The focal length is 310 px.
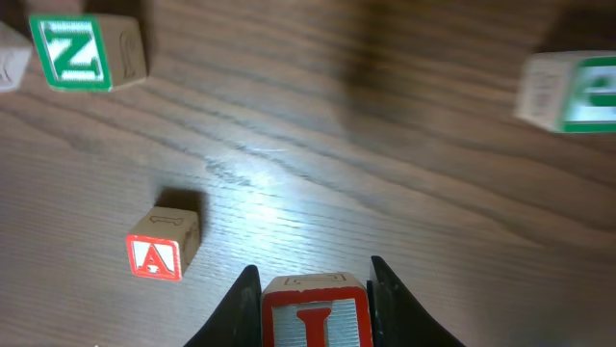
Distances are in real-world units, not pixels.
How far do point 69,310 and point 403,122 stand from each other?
0.28 meters

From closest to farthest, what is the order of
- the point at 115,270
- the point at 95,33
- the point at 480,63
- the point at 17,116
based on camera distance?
the point at 95,33, the point at 480,63, the point at 17,116, the point at 115,270

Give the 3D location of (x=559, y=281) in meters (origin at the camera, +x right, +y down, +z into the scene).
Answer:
(0.164, 0.071, 0.199)

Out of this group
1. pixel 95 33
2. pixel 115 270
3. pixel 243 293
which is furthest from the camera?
pixel 115 270

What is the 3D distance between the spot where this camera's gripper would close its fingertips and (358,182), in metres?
0.10

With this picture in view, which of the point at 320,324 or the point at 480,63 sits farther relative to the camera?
the point at 480,63

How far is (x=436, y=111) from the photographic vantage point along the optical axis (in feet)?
0.53

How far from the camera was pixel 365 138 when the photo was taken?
6.64 inches

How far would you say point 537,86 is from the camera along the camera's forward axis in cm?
14.1

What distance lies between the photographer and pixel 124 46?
5.61 inches

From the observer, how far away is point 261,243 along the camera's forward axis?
0.660 ft

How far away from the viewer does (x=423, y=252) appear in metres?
0.20

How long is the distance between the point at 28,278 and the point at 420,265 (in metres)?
0.28

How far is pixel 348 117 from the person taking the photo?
0.540 ft

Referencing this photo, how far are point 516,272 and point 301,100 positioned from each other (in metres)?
0.17

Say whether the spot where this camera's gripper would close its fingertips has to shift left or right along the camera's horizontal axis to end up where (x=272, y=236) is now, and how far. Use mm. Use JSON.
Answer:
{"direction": "left", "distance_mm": 20}

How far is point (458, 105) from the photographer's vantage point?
0.520ft

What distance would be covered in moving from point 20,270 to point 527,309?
0.36m

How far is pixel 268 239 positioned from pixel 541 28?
0.18 meters

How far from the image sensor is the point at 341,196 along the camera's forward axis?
0.18 m

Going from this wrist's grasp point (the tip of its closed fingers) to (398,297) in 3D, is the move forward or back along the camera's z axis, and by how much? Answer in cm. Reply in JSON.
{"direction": "back", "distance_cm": 2.5}

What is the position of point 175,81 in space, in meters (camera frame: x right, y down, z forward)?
(-0.068, -0.047, 0.163)

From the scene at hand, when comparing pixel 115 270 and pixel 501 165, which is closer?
pixel 501 165

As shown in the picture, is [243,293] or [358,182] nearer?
[243,293]

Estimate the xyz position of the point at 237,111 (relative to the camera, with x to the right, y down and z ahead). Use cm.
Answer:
(-3.6, -3.2, 16.7)

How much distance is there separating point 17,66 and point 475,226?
0.27 meters

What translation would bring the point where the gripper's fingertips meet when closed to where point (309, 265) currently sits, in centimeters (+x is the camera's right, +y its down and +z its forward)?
(0.3, 2.7, 11.1)
